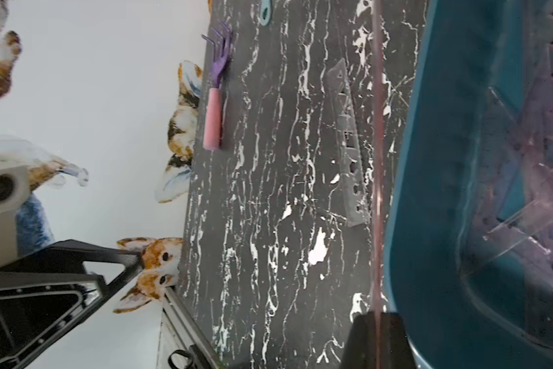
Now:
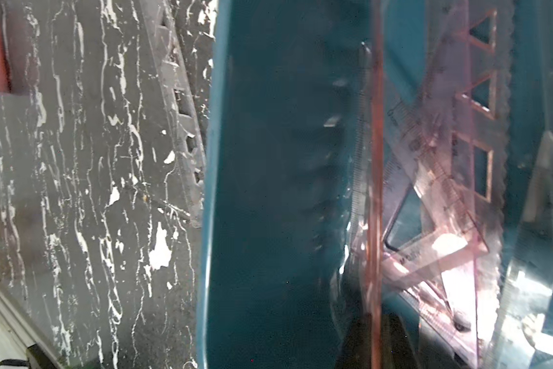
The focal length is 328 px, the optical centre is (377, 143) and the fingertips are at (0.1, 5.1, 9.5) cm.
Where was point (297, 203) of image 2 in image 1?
[443, 179]
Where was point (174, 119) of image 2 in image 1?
[342, 152]
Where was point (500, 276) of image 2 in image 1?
out of view
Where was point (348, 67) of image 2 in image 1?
[473, 101]
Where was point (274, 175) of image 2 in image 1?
[432, 157]
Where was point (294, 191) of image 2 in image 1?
[441, 171]
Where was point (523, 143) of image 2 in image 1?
out of view
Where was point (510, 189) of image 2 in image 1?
out of view
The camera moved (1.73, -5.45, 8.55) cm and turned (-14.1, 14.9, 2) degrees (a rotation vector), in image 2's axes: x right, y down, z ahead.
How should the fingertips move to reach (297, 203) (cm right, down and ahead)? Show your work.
Same point in image 1: (443, 179)
Lens distortion: small
With the camera's turn undone = (443, 179) rotated by (14.1, -14.9, -2) degrees = (356, 97)
Disparity in y = 97 - 203 = -106 px
Pixels from centre = 97 - 143 = -46 px
Depth = (focal length × move down - pixels from centre × move ahead) / disparity = (328 × (-5.45) - (-46) × 8.55) / (-106) = (-1787.6 - (-393.3)) / (-106) = -1394.3 / (-106) = 13.2 cm
Right of the camera ≈ -3.2 cm
Down from the camera ≈ 2.2 cm
From the fingertips = (right, down, depth) - fingertips = (-3.2, 2.2, 13.2) - (0.1, 5.1, 9.5) = (-3.3, -2.9, 3.7) cm
Is that point where the fingertips would close? no
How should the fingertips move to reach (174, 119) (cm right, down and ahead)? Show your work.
Same point in image 1: (342, 152)
Lens distortion: small
With the camera's turn undone = (342, 152) rotated by (14.1, -14.9, -2) degrees = (248, 70)
Disparity in x = 248 - 174 = 74 px
Pixels from centre = 248 - 377 = -129 px
Depth = (focal length × move right - pixels from centre × move ahead) / disparity = (328 × 1.73 - (-129) × 8.55) / 74 = (567.44 - (-1102.95)) / 74 = 1670.39 / 74 = 22.6 cm
Right of the camera ≈ -14.0 cm
Down from the camera ≈ -1.5 cm
From the fingertips = (right, down, depth) - fingertips = (-14.0, -1.5, 22.6) - (0.1, 5.1, 9.5) = (-14.1, -6.6, 13.1) cm
Is that point where the fingertips would close? no
